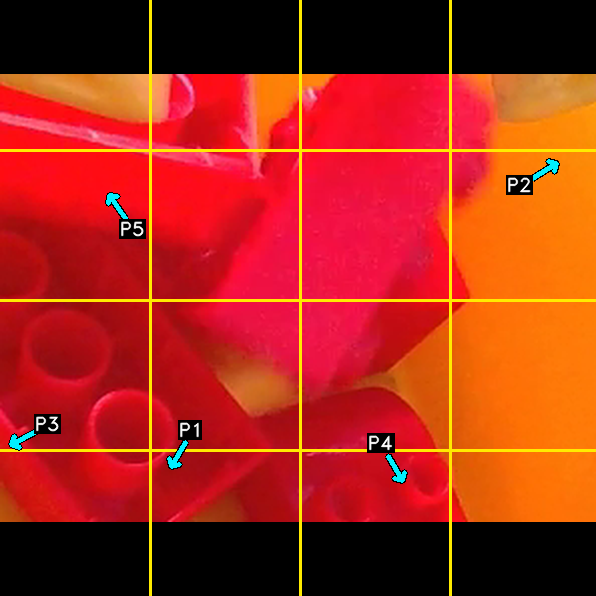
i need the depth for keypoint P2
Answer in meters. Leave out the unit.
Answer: 0.128
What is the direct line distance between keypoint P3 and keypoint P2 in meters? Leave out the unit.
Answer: 0.093
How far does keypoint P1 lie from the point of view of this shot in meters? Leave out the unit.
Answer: 0.119
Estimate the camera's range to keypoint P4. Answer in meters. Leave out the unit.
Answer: 0.128
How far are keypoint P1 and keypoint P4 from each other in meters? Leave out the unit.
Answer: 0.038
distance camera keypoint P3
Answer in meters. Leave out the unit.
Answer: 0.110
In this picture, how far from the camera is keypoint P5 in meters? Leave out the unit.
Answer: 0.118
